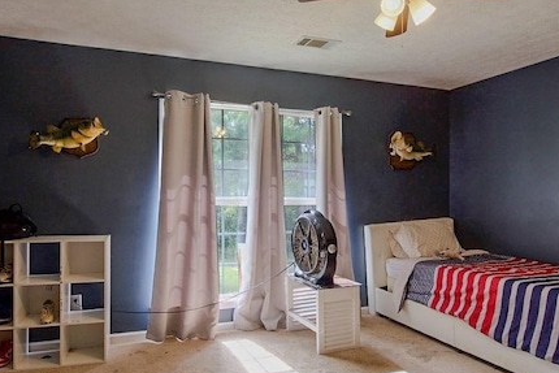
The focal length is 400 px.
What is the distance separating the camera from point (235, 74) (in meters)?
3.65

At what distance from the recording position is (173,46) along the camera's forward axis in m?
3.18

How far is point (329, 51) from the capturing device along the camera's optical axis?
3.38 meters

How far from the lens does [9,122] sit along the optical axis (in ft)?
9.66

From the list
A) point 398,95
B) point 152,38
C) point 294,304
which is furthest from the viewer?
point 398,95

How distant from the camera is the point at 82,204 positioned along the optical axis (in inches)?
123

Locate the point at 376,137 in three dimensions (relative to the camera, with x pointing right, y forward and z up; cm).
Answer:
(99, 426, 51)

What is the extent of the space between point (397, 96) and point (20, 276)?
3.82 metres

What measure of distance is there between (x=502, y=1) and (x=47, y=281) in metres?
3.45

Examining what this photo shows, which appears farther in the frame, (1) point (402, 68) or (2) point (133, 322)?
(1) point (402, 68)

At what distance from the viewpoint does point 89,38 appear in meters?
3.01

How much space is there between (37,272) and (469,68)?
413 cm

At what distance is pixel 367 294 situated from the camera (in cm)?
411

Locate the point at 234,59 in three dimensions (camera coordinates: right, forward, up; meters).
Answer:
(-0.40, 3.53, 1.11)

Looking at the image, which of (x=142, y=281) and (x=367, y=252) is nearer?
(x=142, y=281)

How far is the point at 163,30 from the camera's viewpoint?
113 inches

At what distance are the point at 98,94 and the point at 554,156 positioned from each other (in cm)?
389

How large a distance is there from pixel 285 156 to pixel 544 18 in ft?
7.20

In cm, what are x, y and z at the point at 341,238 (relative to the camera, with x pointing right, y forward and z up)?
(58, 386, -49)

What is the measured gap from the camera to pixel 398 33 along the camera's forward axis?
2248mm

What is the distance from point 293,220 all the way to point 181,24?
206cm

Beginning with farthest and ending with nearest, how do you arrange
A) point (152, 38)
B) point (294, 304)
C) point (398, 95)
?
point (398, 95), point (294, 304), point (152, 38)

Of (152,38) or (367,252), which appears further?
(367,252)
